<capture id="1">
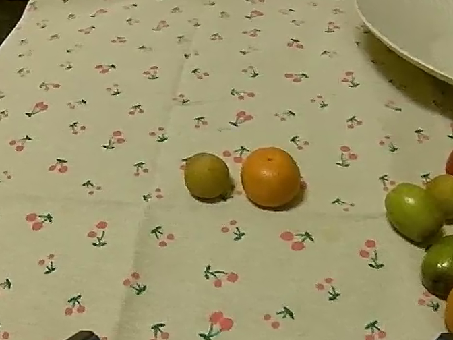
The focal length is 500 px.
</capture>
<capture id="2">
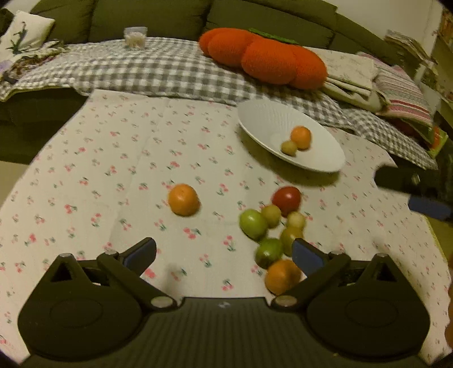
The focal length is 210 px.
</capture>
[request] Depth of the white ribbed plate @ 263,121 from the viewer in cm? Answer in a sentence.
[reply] The white ribbed plate @ 263,121 sits about 38.6 centimetres away.
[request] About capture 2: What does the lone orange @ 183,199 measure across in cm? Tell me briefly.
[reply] Around 3.4 centimetres across.
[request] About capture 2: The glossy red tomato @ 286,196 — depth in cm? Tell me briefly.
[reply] 25.1 centimetres.
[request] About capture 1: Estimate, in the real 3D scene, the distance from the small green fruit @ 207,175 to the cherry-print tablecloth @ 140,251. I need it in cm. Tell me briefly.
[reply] Just about 5.9 centimetres.
